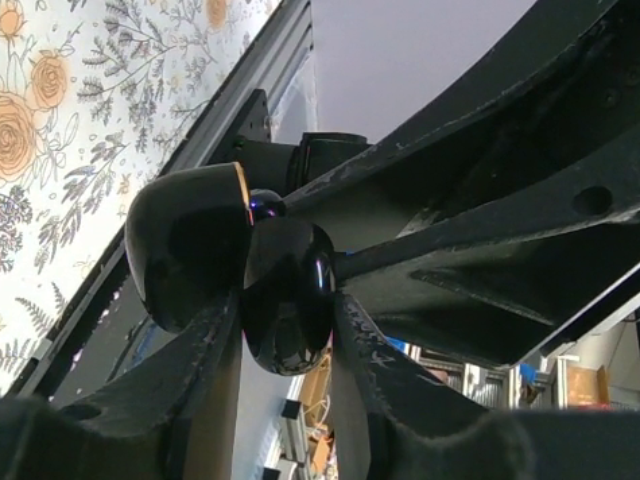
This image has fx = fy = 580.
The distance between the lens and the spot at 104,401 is 7.8cm.
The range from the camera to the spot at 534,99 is 16.4cm.
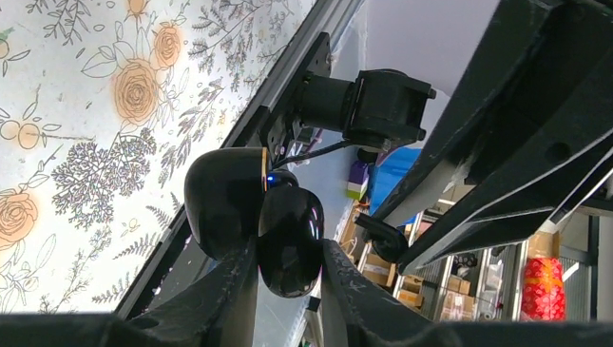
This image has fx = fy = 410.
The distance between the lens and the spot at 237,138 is 40.8cm.
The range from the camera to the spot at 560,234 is 425.5cm.
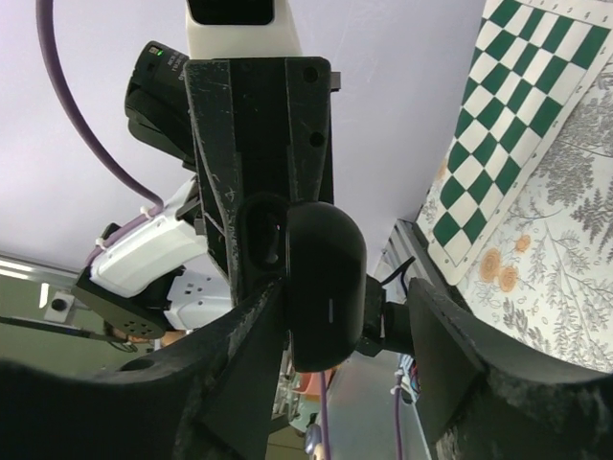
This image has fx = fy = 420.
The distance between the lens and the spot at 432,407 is 9.8cm.
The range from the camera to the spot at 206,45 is 21.8cm.
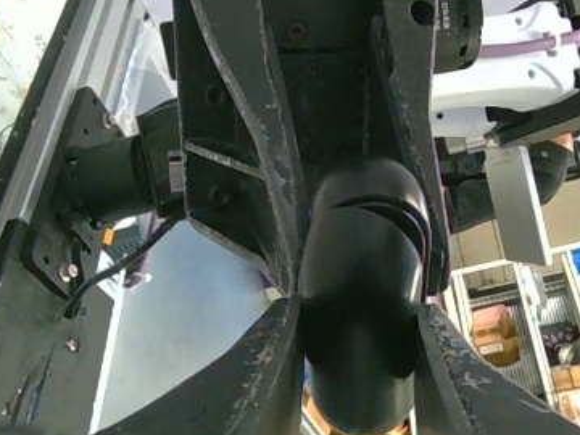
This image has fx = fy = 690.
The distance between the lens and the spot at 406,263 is 12.9cm.
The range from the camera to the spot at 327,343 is 13.1cm.
